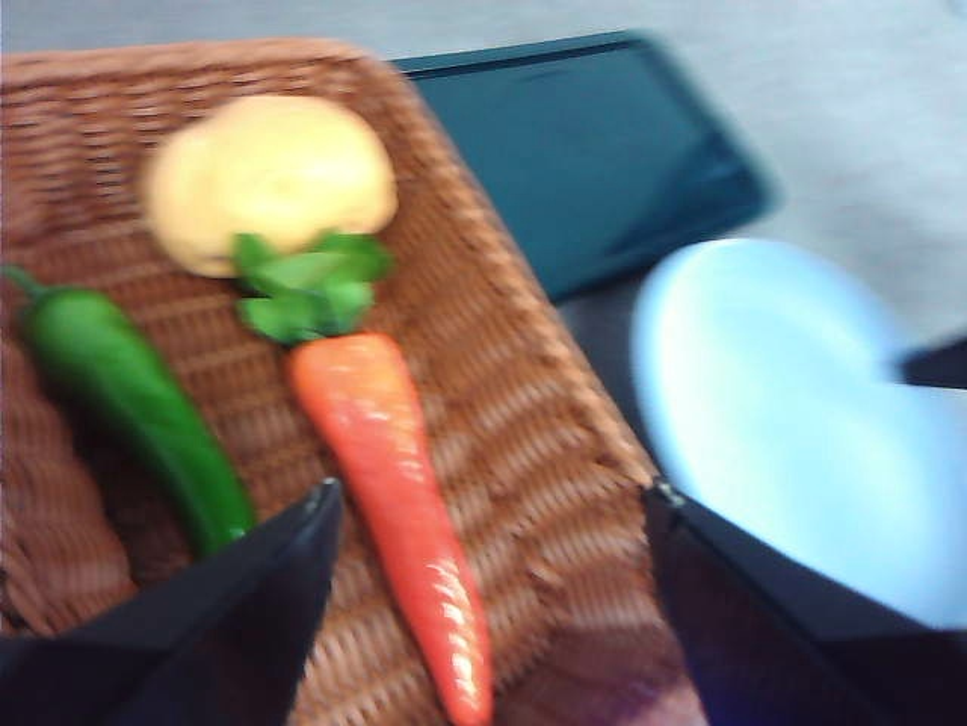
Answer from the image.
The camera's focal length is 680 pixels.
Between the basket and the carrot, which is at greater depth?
the basket
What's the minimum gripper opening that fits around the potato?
5.9 centimetres
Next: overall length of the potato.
9.0 centimetres
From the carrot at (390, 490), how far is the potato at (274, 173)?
11.8 centimetres
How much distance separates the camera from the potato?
24.1 centimetres
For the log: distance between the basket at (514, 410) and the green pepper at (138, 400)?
13.3 centimetres
